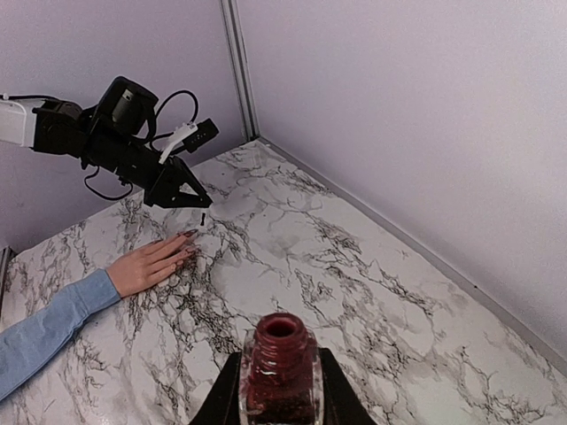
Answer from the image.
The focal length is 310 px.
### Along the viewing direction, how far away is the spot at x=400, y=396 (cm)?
27.5

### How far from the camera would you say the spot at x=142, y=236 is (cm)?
53.5

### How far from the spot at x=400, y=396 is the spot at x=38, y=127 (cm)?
53.6

